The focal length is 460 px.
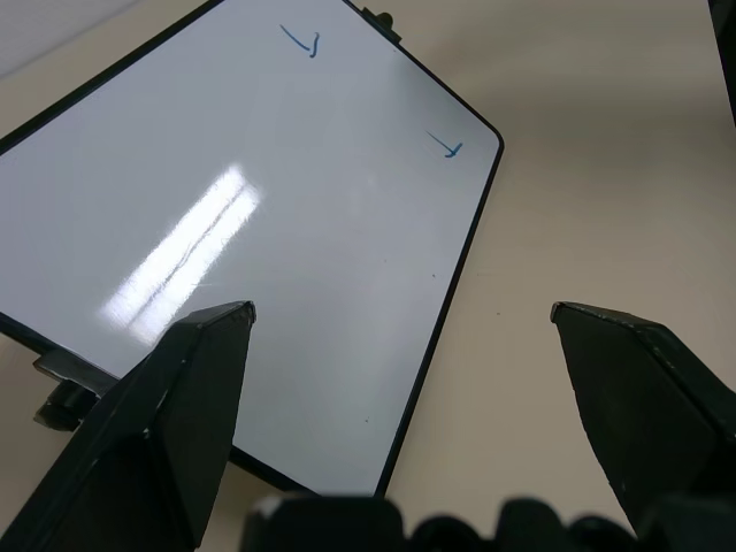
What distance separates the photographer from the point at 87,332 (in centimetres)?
14.1

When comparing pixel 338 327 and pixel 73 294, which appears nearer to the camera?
pixel 73 294

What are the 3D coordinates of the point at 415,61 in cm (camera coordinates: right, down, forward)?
(3.2, -14.7, 30.3)

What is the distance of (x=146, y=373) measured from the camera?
6.5 cm

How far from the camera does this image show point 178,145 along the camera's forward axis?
183mm

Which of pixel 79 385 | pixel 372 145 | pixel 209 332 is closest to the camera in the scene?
pixel 209 332

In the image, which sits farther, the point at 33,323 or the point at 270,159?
the point at 270,159

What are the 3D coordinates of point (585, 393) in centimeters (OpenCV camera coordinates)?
(4.3, 2.3, 8.9)

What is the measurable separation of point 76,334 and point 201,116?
0.105m

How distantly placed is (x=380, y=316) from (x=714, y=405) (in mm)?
163

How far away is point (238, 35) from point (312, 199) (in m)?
0.091

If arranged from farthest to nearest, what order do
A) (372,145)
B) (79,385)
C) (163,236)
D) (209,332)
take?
1. (372,145)
2. (163,236)
3. (79,385)
4. (209,332)

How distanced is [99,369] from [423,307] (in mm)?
149

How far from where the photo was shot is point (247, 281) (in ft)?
0.598

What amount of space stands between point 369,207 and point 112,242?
125mm

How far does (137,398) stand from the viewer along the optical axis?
0.202ft

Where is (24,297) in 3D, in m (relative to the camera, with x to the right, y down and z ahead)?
(-0.103, 0.005, 0.134)

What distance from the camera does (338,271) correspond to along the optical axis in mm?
215

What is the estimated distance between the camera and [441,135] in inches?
11.44

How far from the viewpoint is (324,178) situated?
0.228 meters

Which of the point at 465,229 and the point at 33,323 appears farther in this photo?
the point at 465,229

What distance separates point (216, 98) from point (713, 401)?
8.15 inches

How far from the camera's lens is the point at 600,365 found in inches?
3.32
